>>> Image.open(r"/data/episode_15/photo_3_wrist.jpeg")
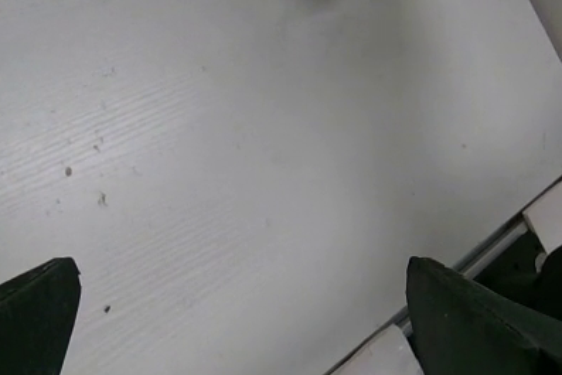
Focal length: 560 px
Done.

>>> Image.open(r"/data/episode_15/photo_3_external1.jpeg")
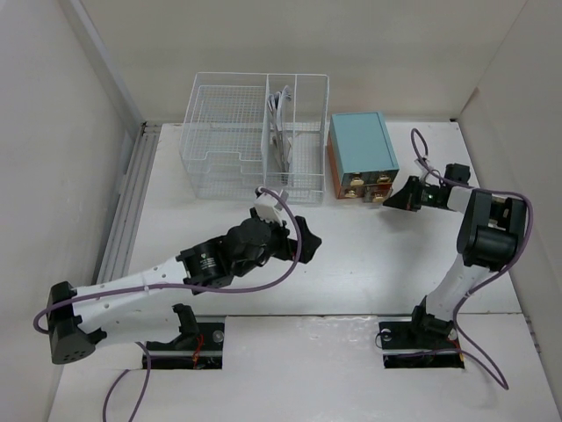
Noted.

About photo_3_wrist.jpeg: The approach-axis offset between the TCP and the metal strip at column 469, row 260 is 19.8cm.
